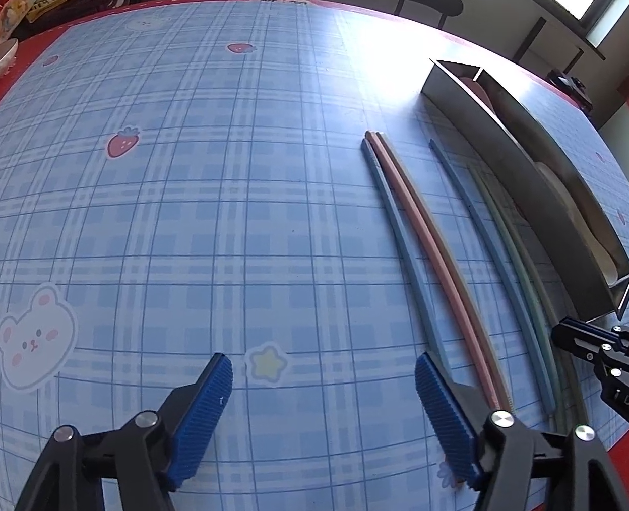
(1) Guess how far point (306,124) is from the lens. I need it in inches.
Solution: The camera is 8.4 in from point (306,124).
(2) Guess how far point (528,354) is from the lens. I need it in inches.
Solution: The camera is 6.5 in from point (528,354).
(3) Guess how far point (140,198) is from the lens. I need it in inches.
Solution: The camera is 6.4 in from point (140,198).
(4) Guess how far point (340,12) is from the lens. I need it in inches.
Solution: The camera is 13.9 in from point (340,12).
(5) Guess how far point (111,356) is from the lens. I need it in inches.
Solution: The camera is 4.8 in from point (111,356).
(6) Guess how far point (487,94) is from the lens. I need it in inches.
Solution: The camera is 11.0 in from point (487,94).
